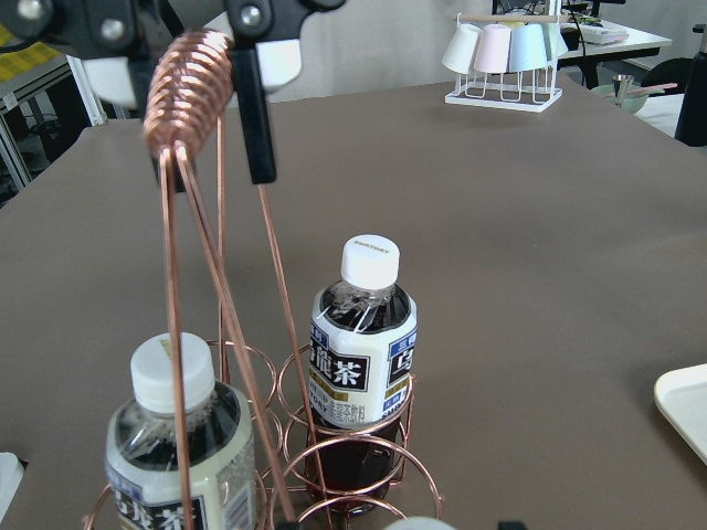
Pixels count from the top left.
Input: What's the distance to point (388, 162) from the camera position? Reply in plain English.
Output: It's about 0.920 m away.
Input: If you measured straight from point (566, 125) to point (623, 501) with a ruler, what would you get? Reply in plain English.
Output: Around 0.791 m, point to point.
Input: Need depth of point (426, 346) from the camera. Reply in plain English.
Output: Around 0.514 m.
